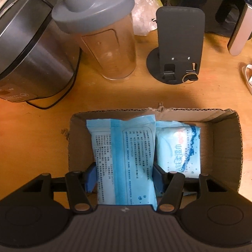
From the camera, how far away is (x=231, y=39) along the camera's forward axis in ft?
0.59

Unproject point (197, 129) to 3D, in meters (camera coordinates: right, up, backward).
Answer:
(0.112, -0.004, -0.206)

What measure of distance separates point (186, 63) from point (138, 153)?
0.502 feet

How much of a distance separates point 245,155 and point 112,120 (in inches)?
10.39

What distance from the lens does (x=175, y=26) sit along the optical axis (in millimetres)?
139

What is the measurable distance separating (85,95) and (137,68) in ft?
0.36

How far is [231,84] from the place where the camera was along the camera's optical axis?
0.23 meters

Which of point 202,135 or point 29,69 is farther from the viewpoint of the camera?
point 202,135

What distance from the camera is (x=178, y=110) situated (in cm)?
16.6

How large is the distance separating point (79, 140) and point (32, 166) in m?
0.17

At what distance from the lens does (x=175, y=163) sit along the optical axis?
8.04 inches

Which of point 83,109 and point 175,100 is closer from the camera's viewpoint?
point 175,100

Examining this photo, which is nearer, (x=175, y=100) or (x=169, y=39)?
(x=169, y=39)

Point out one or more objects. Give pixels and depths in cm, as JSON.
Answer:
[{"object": "open cardboard box", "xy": [227, 145], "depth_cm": 17.0}, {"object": "black phone stand", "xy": [177, 48], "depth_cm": 16.6}]

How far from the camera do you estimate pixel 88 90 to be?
0.27 m

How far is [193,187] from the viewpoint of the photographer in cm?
8.1

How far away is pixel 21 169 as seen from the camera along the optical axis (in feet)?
0.88

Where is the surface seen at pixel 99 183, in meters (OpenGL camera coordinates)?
(-0.024, -0.051, -0.120)
